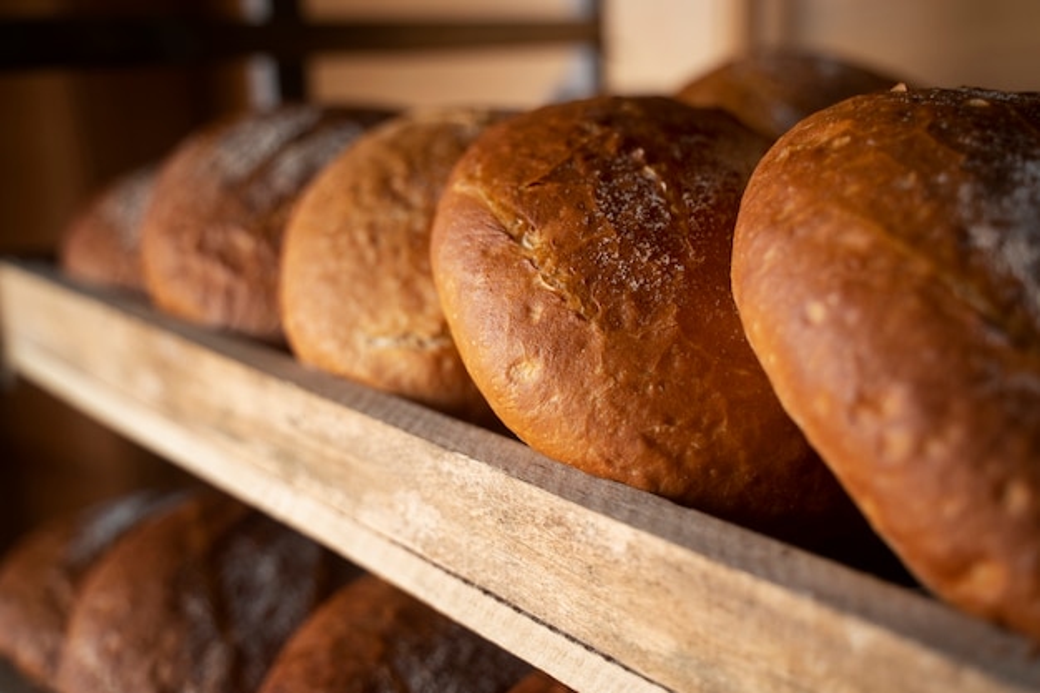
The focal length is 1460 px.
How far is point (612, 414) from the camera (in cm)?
53.0
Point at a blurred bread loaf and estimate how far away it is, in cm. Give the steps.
Pixel: (625, 306)
Opposite edges: (512, 120), (768, 532)
Size in pixels = sqrt((768 - 512)^2 + (532 - 120)^2) = 485 px
Real size ≈ 18.0 cm
Distance from the camera = focal length * real size / size in pixels = 1460 * 18.0 / 485 = 54.2 cm
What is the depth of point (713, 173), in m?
0.575
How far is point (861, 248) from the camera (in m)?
0.464
